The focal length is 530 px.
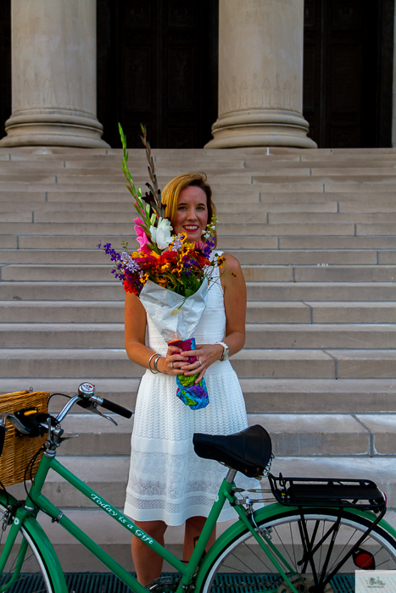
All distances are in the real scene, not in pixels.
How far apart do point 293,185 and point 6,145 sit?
525cm

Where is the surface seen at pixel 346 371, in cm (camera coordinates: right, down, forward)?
(132, 67, 471)

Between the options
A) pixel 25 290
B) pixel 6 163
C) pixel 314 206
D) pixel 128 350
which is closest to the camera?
pixel 128 350

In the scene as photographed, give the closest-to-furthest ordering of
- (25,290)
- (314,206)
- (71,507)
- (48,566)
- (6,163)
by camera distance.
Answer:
1. (48,566)
2. (71,507)
3. (25,290)
4. (314,206)
5. (6,163)

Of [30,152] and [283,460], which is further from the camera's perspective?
[30,152]

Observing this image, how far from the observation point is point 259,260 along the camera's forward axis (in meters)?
6.22

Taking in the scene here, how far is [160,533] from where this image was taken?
8.04 ft

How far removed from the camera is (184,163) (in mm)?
8625

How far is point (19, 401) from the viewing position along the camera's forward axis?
2.01 m

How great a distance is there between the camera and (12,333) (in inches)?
196

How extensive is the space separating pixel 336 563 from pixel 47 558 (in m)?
1.14

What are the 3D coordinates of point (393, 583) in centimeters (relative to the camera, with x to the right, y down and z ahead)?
(59, 86, 159)

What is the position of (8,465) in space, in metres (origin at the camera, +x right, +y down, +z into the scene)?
(-0.72, 0.64, 2.00)

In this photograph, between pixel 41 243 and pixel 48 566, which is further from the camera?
pixel 41 243

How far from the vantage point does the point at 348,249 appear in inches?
252

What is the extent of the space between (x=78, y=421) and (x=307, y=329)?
7.68 feet

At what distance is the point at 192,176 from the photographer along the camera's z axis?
2.34m

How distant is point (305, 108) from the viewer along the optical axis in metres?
15.2

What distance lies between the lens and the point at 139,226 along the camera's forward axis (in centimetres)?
208

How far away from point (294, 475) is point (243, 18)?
824 centimetres

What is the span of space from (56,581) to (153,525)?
19.7 inches

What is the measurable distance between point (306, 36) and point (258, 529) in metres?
15.6

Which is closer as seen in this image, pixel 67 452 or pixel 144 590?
pixel 144 590
